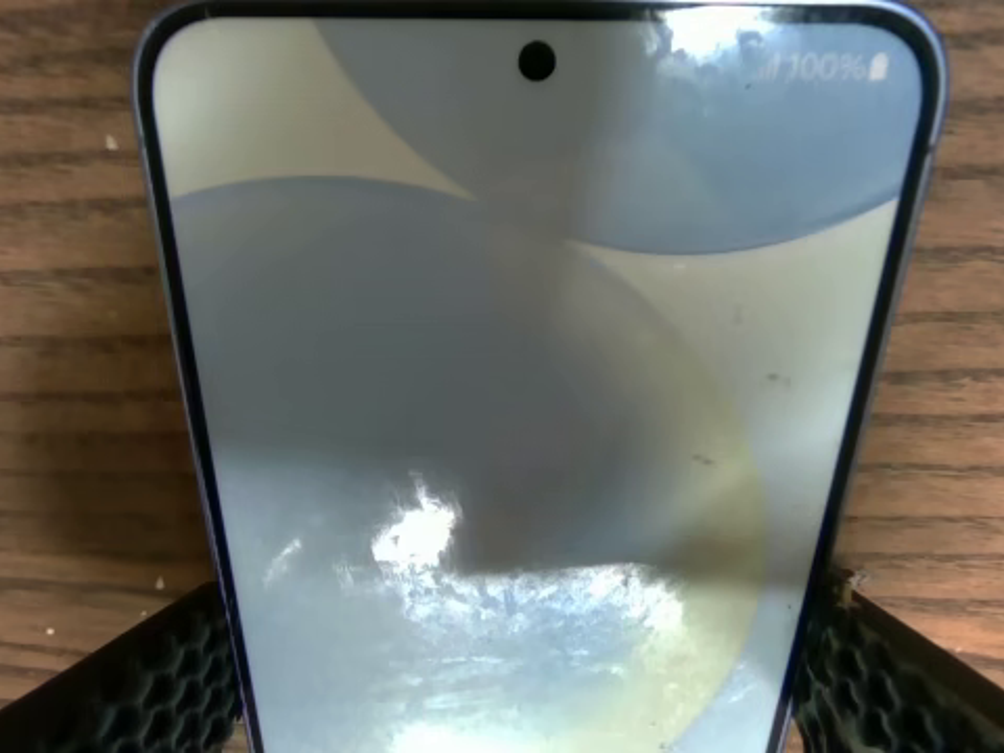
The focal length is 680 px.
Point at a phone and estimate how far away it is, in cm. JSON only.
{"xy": [538, 216], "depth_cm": 6.6}
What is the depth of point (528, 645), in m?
0.09
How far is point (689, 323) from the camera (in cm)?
7.1
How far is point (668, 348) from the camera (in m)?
0.07
